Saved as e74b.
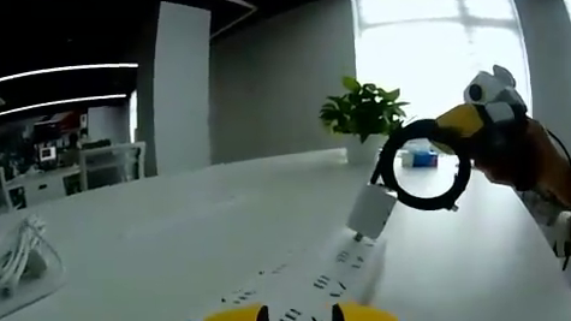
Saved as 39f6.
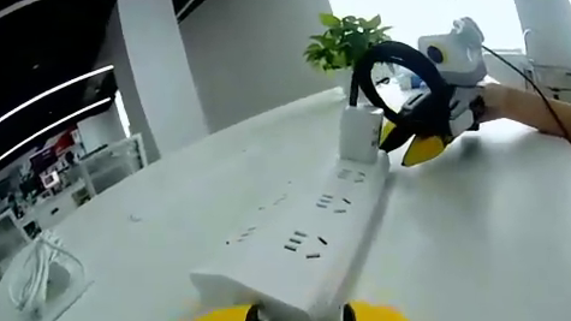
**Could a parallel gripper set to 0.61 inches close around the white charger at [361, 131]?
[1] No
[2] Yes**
1

